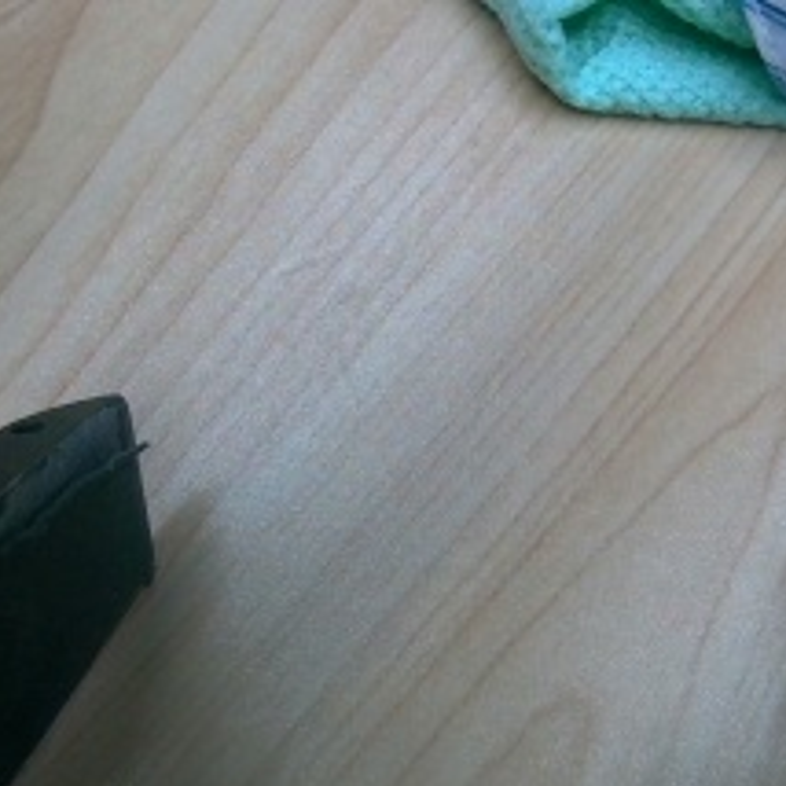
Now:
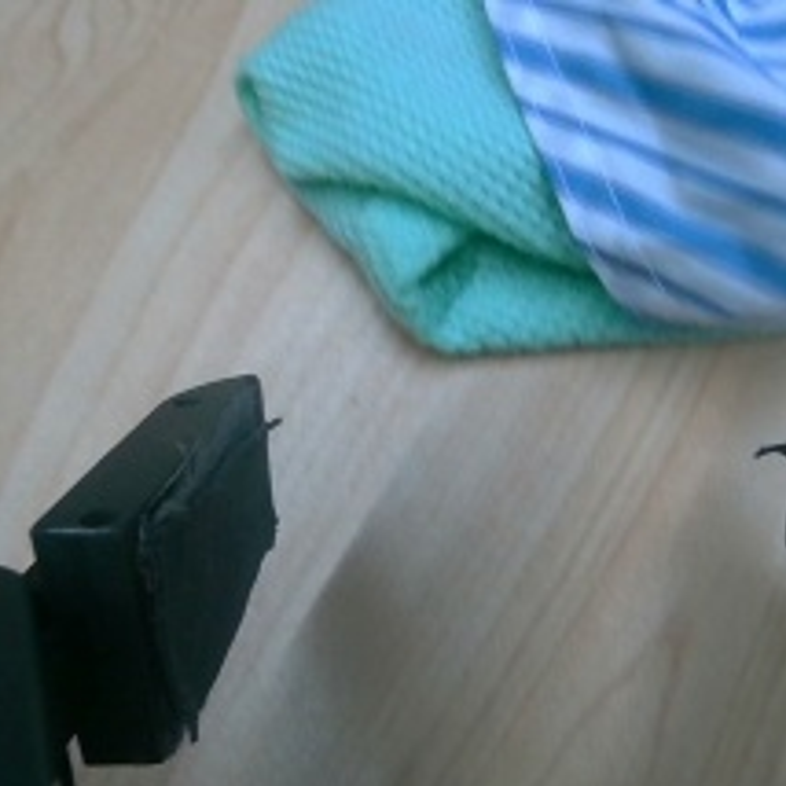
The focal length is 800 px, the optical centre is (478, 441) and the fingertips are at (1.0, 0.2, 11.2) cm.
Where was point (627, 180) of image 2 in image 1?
out of view
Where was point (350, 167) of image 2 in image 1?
out of view
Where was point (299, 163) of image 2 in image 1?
out of view
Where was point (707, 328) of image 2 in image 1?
out of view
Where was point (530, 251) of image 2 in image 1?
[679, 11]
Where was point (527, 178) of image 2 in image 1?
out of view
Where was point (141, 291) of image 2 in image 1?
[259, 17]
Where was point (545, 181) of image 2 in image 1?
out of view
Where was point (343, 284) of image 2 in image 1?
[478, 29]
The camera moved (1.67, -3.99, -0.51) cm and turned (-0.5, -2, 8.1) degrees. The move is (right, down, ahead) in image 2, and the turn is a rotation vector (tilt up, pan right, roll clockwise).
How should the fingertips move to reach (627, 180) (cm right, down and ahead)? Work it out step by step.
Same point in image 1: out of view, so can't triangulate
Estimated depth ≈ 11.4 cm
Right of the camera = (x - centre x) * depth / focal length = (627 - 478) * 11.4 / 800 = 2.1 cm
Down from the camera = (y - centre y) * depth / focal length = (180 - 441) * 11.4 / 800 = -3.7 cm
From the fingertips = (right, down, depth) - fingertips = (2.1, -3.7, 11.4) - (1.0, 0.2, 11.2) = (1.1, -3.9, 0.2) cm
Between the fingers? no
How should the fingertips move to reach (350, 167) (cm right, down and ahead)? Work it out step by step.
Same point in image 1: out of view, so can't triangulate
Estimated depth ≈ 12.6 cm
Right of the camera = (x - centre x) * depth / focal length = (350 - 478) * 12.6 / 800 = -2.0 cm
Down from the camera = (y - centre y) * depth / focal length = (167 - 441) * 12.6 / 800 = -4.3 cm
From the fingertips = (right, down, depth) - fingertips = (-2.0, -4.3, 12.6) - (1.0, 0.2, 11.2) = (-3.0, -4.5, 1.4) cm
Between the fingers? no
